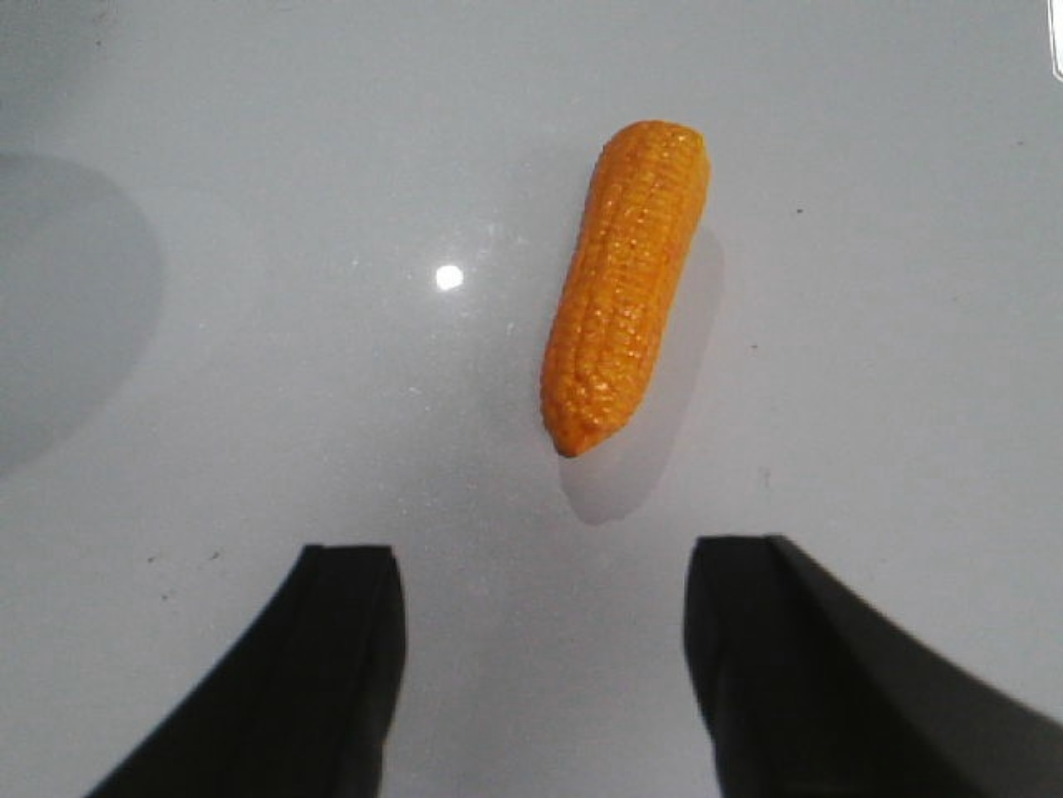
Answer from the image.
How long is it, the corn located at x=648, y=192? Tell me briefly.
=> About 5 inches.
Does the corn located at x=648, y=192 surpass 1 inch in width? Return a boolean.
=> True
